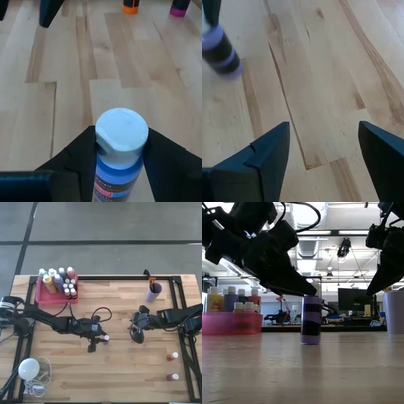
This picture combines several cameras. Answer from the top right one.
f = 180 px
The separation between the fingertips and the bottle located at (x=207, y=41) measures 0.125m.
